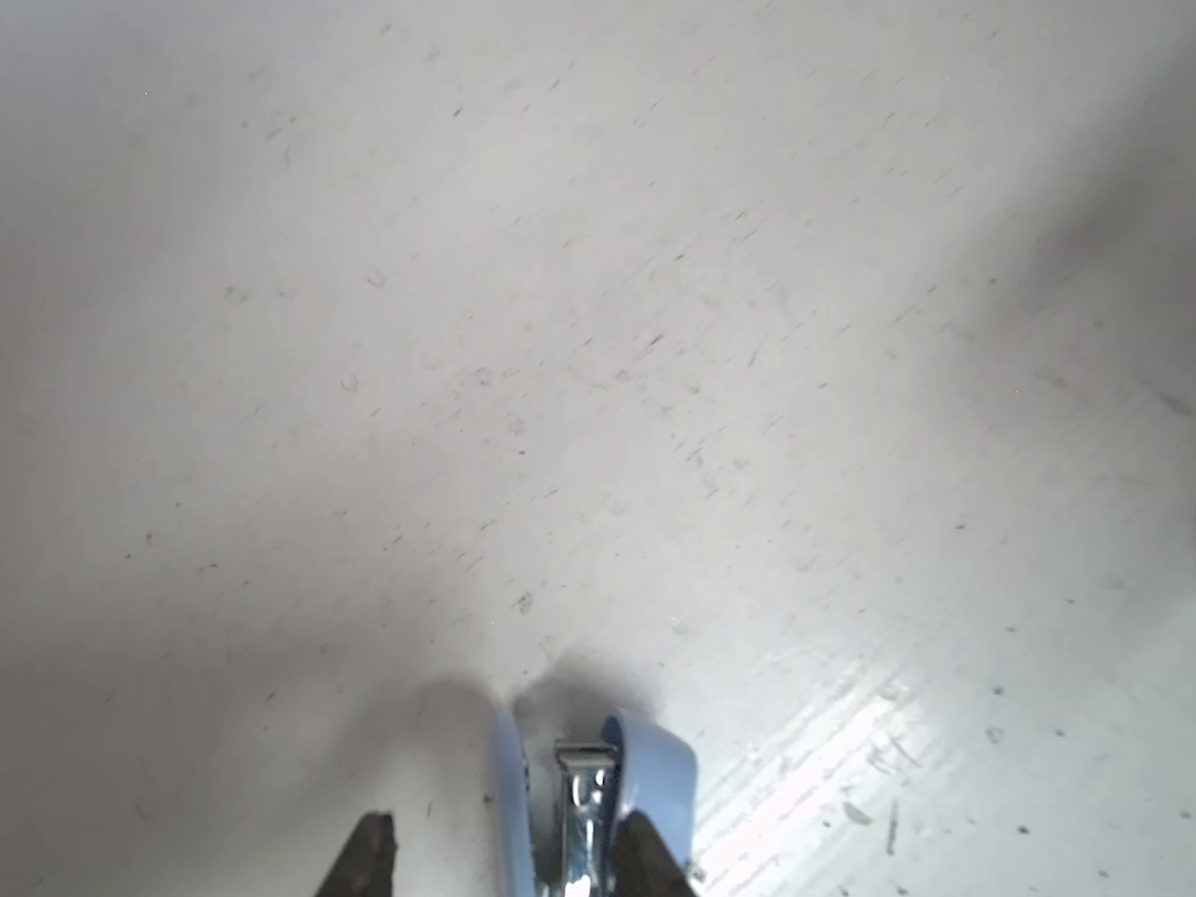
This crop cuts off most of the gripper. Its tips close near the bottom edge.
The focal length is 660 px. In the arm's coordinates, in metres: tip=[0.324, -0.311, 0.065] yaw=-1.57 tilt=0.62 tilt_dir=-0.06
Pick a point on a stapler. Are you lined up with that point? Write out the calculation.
Stapler: at (566, 872)
Where the gripper would land if it went straight down: (483, 751)
Offset right in the image ≈ 0.017 m
Offset up in the image ≈ -0.019 m
Image right, in the arm's axes = (cos(yaw), sin(yaw)) = (cos(-1.57), sin(-1.57)) = (0.001, -1.000)
Image up, in the arm's axes = (-sin(yaw), cos(yaw)) = (1.000, 0.001)
Move = offset right × image right + offset up × image up = 0.017 × (0.001, -1.000) + (-0.019) × (1.000, 0.001) = (-0.019, -0.017) m
Goal = tip + move = (0.324, -0.311) + (-0.019, -0.017) = (0.305, -0.328) m
Length of the move = √((-0.019)² + (-0.017)²) = 0.025 m
Lined up (within 0.02 m)? 0.025 ≥ 0.02, so no
